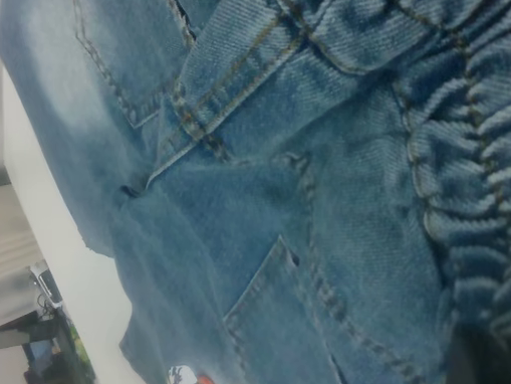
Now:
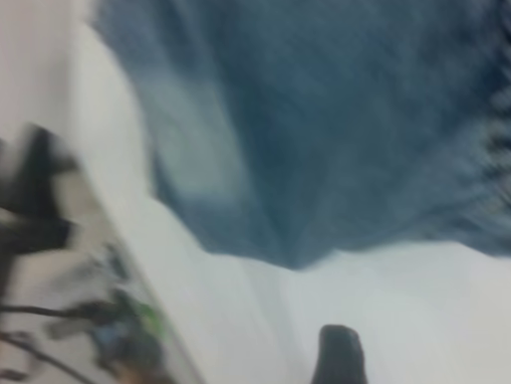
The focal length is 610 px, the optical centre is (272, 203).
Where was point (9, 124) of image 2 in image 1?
out of view
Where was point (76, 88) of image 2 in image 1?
[11, 112]
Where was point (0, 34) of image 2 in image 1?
out of view
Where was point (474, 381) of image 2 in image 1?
out of view
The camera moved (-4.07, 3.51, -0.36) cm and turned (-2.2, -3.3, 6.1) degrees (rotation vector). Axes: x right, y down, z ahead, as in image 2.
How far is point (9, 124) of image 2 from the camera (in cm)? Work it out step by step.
Same point in image 1: out of view, so can't triangulate
Estimated depth ≈ 89.0 cm
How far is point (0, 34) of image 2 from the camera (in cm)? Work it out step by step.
Same point in image 1: out of view, so can't triangulate
Estimated depth ≈ 67.5 cm
